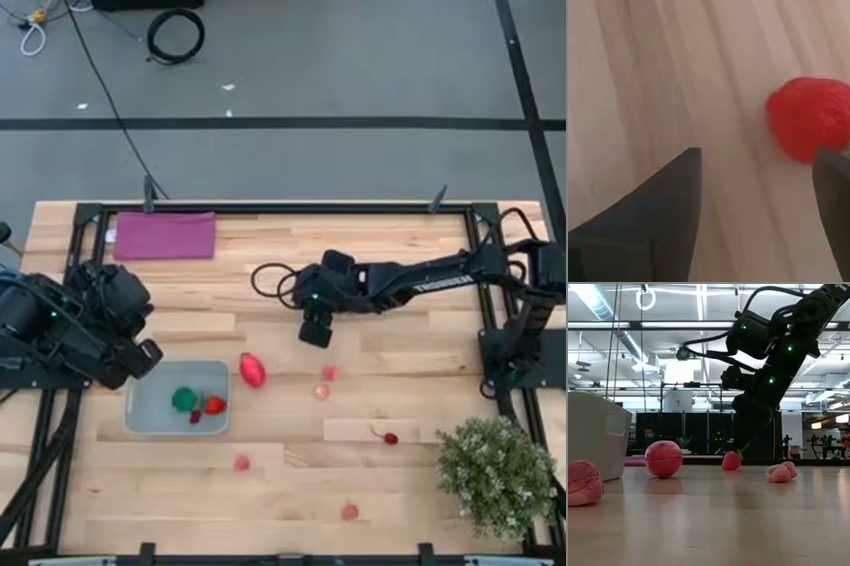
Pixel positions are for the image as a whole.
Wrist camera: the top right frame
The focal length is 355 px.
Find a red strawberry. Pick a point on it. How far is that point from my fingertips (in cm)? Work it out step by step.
Where the fingertips would meet: pixel (764, 158), depth ≈ 10.9 cm
Red strawberry: pixel (816, 118), depth ≈ 13.8 cm
Ahead = object depth − fingertip depth = 13.8 − 10.9 = 2.9 cm
Right of the fingertips ≈ 2.3 cm
Down from the fingertips ≈ -1.0 cm
Total distance = √(ahead² + right² + down²) = √(2.9² + 2.3² + (-1.0)²) = 3.8 cm
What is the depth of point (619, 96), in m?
0.148
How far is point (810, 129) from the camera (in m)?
0.139
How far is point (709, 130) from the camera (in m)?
0.154
